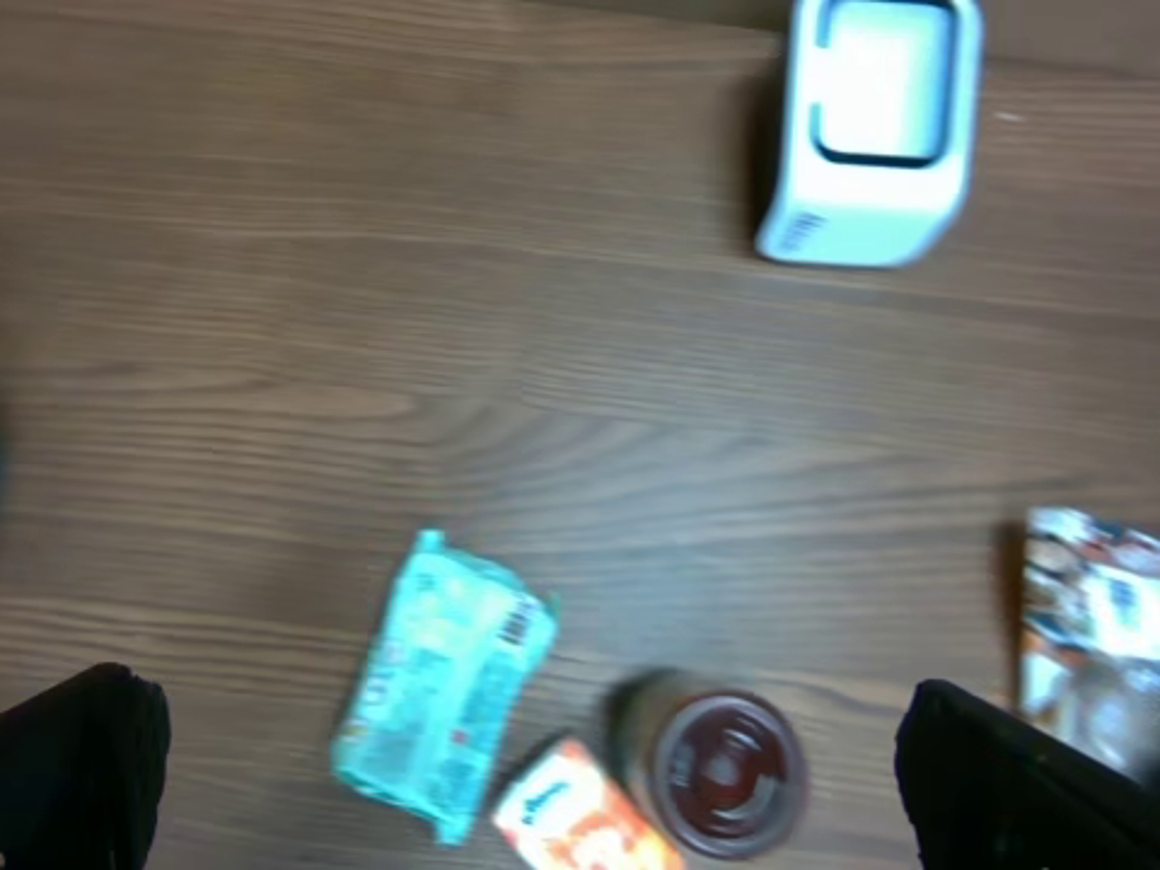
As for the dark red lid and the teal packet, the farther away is the teal packet.
